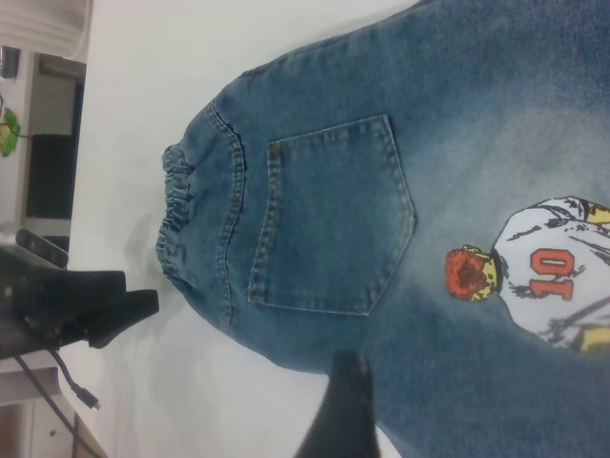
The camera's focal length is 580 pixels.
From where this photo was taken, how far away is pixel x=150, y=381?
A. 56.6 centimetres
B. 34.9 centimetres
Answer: A. 56.6 centimetres
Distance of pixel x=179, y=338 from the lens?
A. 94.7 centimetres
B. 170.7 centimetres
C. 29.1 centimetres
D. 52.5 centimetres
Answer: D. 52.5 centimetres
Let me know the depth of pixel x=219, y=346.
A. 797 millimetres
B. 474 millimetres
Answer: B. 474 millimetres
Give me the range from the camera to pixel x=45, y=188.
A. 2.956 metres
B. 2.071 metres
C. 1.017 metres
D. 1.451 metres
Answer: D. 1.451 metres
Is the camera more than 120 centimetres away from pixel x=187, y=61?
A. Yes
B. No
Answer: B. No
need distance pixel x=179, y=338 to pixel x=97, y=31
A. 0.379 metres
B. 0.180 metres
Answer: A. 0.379 metres
